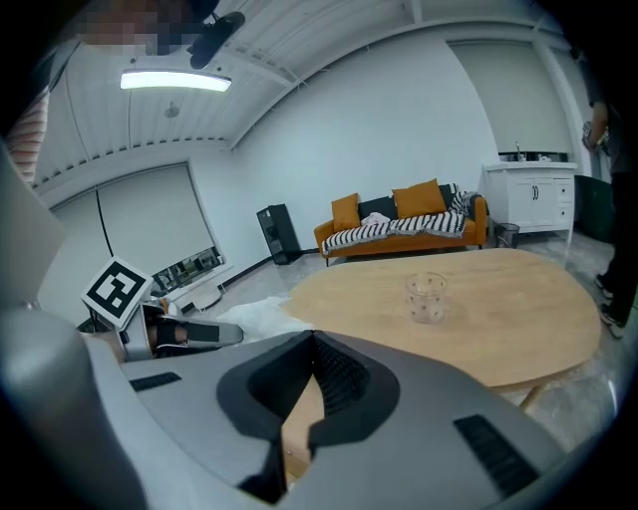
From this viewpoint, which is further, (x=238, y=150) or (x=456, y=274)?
(x=238, y=150)

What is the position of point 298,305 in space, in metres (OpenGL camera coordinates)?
(-0.060, -0.165, -0.509)

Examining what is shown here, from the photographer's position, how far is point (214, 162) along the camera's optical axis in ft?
7.72

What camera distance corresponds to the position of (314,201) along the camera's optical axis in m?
2.26

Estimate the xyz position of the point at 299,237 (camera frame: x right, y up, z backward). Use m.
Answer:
(-0.299, 0.371, -2.730)

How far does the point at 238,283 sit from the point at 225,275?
32.5 cm

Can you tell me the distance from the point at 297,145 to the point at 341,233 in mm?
1566

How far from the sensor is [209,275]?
2.23 meters

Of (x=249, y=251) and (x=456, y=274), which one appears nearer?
(x=456, y=274)

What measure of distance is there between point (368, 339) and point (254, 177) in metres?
3.27

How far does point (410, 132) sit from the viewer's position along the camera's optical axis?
48.56 inches

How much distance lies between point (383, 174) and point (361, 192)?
1.177ft

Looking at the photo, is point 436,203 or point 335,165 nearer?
point 436,203

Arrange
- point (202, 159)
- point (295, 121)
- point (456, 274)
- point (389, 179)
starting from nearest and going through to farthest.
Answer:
point (456, 274)
point (389, 179)
point (295, 121)
point (202, 159)

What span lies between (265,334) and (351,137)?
86.76 inches

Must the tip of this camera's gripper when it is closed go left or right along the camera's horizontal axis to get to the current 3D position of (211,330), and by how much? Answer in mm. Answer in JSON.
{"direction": "left", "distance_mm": 115}

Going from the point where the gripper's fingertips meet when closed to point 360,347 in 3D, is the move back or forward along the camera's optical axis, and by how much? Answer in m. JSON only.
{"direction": "back", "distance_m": 0.021}

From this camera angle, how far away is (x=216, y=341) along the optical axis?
14.3 centimetres

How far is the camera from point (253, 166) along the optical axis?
2588 mm

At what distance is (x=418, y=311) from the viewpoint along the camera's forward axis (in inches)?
10.60

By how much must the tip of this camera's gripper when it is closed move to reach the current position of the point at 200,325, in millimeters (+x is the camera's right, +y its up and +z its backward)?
(-125, -24, -34)

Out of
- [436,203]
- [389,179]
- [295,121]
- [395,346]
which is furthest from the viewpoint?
[295,121]

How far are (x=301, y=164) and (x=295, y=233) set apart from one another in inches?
46.33

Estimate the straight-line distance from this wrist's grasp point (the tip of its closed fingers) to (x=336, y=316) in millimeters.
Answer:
319

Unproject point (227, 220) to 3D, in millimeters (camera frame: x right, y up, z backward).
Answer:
(-1696, 719, -2634)

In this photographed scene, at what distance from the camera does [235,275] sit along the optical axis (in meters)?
2.71

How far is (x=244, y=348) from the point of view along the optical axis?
84 millimetres
